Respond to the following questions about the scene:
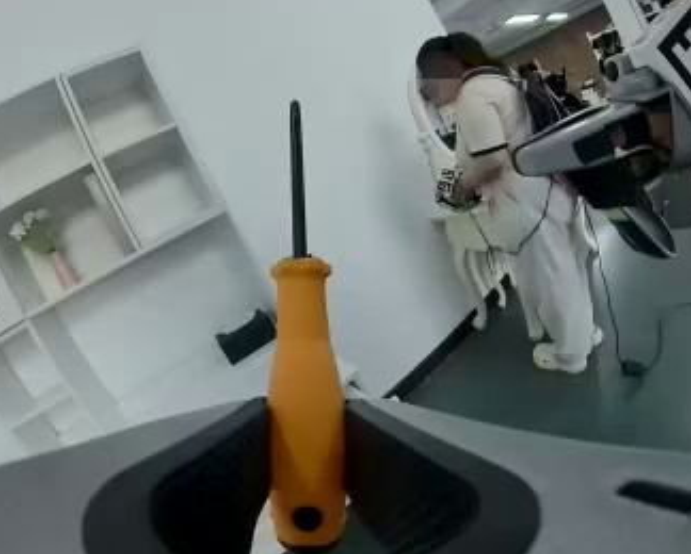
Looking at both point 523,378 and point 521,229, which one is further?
point 523,378

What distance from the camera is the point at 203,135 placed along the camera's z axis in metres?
1.115

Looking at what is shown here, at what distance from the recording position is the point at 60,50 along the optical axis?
764mm

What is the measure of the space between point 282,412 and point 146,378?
1217 millimetres

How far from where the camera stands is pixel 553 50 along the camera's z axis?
14.766ft

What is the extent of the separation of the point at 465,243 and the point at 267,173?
111.0cm

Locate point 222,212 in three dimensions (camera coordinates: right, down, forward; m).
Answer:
(-0.381, -0.202, 0.943)

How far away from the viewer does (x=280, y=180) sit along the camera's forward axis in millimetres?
1305

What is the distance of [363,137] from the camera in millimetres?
1554

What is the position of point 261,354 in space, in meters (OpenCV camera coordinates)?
(-0.287, 0.274, 1.081)

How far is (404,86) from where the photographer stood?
173.6 cm

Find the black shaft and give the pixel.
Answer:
(297, 180)

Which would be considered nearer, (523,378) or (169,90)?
(169,90)

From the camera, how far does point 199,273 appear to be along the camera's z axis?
1.139m

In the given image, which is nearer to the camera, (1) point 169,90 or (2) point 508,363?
(1) point 169,90

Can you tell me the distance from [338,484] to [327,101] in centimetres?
162.2

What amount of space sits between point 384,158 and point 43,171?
5.041 ft

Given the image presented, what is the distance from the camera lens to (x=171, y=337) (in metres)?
1.085
